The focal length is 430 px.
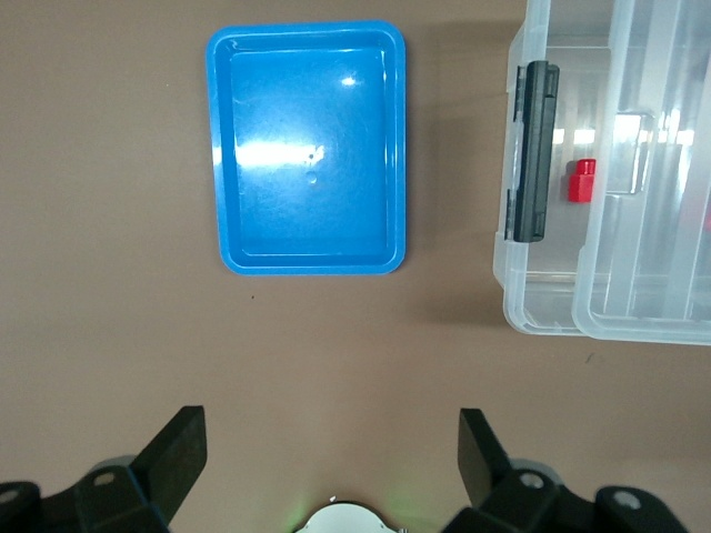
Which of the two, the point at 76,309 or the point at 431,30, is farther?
the point at 76,309

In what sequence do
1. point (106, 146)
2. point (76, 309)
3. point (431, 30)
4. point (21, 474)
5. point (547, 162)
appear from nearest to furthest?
point (547, 162) < point (431, 30) < point (106, 146) < point (76, 309) < point (21, 474)

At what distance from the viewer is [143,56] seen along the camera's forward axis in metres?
0.59

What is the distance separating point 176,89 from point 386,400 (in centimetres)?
55.2

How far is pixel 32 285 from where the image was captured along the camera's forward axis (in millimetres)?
664

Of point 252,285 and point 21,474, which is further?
point 21,474

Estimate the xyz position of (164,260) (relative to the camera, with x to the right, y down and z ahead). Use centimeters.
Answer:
(-29.3, -1.7, 64.8)

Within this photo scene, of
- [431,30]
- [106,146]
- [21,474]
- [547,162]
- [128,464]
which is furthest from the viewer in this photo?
[21,474]

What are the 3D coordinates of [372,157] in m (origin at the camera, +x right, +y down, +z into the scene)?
(0.019, -0.161, 0.606)

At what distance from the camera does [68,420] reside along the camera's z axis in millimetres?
707

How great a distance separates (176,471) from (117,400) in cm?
68.0

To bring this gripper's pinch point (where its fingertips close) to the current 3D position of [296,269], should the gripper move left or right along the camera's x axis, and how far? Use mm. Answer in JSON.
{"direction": "left", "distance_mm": 80}

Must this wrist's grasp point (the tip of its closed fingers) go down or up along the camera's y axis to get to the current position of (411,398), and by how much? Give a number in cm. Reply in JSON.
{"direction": "down", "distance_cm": 13.6}

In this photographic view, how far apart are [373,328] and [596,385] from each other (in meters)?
0.35

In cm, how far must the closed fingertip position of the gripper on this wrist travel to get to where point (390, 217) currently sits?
46.8

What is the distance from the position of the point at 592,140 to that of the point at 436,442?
0.51 metres

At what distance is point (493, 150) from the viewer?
1.960 feet

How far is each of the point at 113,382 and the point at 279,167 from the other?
1.443 ft

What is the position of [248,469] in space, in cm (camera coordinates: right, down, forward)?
(-18.4, 32.8, 71.0)

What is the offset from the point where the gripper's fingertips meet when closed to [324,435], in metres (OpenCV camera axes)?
(-0.045, 0.203, 0.528)

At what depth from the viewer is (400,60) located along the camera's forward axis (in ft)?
1.83

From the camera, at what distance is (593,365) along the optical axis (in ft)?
2.13

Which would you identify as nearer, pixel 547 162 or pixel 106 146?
pixel 547 162

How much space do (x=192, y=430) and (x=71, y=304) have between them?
25.98 inches

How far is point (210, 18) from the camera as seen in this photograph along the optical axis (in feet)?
1.90

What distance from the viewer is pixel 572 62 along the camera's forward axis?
0.57 m

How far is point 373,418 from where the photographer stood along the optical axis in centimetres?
68.2
